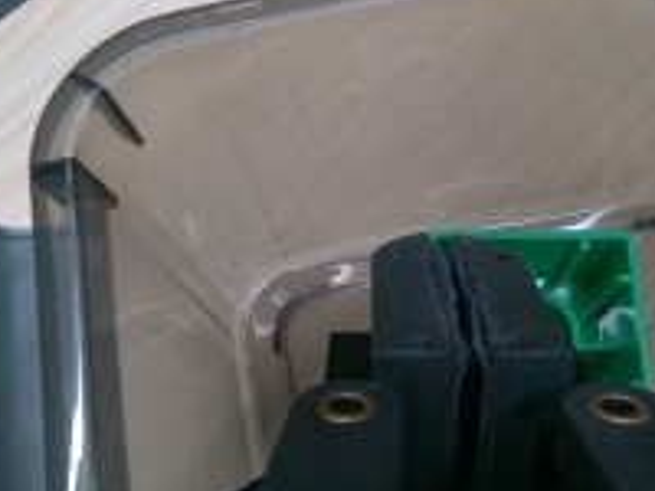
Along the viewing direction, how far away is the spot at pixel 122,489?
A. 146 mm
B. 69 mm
A.
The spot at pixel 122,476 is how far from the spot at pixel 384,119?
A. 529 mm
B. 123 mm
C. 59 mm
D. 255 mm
B.
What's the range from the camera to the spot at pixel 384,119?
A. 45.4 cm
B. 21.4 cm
B.
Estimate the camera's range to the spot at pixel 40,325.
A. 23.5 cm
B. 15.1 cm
B.
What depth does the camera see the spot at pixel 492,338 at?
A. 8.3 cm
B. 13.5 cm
A.
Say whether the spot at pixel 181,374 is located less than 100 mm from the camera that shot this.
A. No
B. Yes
A.
